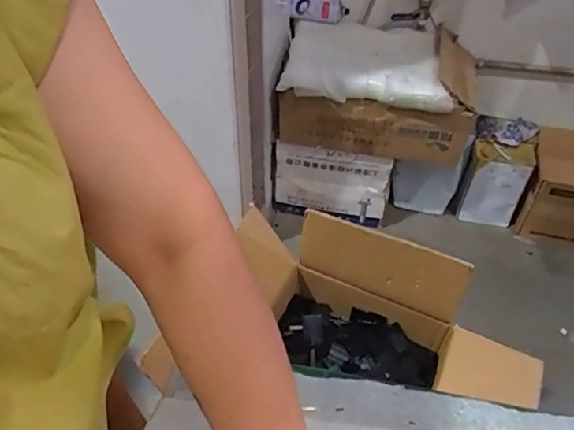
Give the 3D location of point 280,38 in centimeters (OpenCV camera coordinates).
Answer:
(-1.8, -47.4, 143.9)

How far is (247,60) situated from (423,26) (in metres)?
0.574

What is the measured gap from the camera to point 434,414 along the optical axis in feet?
1.493

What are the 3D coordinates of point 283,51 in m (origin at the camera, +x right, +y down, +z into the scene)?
(-0.009, -0.435, 1.427)

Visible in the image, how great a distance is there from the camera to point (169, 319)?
33.5cm

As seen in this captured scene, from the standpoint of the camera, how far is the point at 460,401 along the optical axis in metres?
0.468

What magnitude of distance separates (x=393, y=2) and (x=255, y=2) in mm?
496

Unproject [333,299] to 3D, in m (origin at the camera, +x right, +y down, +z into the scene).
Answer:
(0.094, 0.170, 1.073)

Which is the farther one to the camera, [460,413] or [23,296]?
[460,413]

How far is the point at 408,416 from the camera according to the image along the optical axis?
1.496ft

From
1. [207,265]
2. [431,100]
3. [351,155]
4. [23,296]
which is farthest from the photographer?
[351,155]

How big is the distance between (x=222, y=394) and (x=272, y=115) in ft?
3.908

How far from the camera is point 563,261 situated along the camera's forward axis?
159.0cm

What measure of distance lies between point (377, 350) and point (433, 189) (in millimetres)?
812

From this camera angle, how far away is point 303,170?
1.604 metres

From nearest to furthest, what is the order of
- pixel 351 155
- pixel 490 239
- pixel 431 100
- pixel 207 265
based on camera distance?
pixel 207 265 < pixel 431 100 < pixel 351 155 < pixel 490 239

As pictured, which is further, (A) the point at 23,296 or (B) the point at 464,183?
(B) the point at 464,183

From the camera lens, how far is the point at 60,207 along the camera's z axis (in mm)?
236

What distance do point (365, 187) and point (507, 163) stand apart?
407 mm

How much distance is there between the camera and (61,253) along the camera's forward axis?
242 mm

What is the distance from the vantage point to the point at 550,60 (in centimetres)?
148.7

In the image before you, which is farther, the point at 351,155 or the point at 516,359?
the point at 351,155

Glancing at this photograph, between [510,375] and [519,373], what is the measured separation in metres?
0.016
